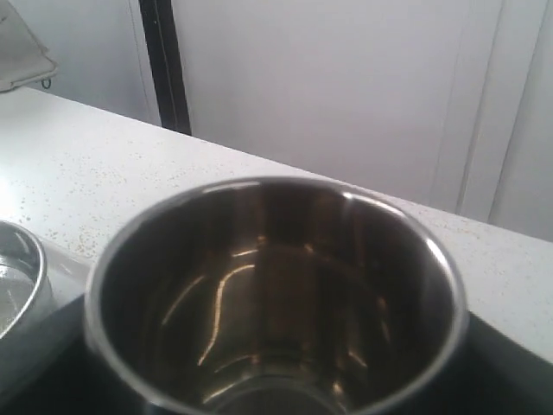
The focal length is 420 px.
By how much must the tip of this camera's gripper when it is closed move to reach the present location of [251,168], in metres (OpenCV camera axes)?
(-0.033, -0.061, 0.475)

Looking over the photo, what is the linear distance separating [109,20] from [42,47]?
223 mm

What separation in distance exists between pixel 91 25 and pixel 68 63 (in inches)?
8.15

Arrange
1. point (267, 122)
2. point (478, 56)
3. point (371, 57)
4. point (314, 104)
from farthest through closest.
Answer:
point (267, 122), point (314, 104), point (371, 57), point (478, 56)

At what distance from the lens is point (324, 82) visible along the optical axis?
3.284 ft

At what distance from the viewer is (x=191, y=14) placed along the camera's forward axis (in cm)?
114.9

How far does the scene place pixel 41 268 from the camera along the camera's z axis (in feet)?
1.070

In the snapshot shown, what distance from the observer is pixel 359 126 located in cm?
100.1

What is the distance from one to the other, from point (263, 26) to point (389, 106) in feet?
1.191

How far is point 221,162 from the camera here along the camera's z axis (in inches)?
24.23

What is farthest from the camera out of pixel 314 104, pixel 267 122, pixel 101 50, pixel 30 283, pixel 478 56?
pixel 101 50

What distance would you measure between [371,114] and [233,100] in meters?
0.411

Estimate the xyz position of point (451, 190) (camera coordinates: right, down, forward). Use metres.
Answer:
(0.388, 0.004, 0.944)

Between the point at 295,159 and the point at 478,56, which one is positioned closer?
the point at 478,56

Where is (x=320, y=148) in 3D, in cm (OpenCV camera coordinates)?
(11.5, -10.4, 109.5)

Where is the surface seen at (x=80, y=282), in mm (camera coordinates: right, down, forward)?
(-182, 87, 402)

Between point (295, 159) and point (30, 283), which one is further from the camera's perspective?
point (295, 159)

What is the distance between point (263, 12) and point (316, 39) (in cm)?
15.6

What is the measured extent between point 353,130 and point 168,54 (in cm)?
58.3

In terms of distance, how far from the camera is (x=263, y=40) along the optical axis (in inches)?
41.24

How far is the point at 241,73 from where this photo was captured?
3.720 feet

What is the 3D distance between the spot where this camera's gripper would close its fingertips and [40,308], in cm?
26.1

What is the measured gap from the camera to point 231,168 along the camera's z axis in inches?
23.53

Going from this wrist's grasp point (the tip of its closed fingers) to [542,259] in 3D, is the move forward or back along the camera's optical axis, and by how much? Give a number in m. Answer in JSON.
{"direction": "forward", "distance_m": 0.280}

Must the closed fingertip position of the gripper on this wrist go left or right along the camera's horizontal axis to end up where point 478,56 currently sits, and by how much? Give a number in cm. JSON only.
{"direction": "right", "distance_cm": 37.2}

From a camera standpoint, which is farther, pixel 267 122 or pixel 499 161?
pixel 267 122

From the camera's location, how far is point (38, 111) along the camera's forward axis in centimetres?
83.8
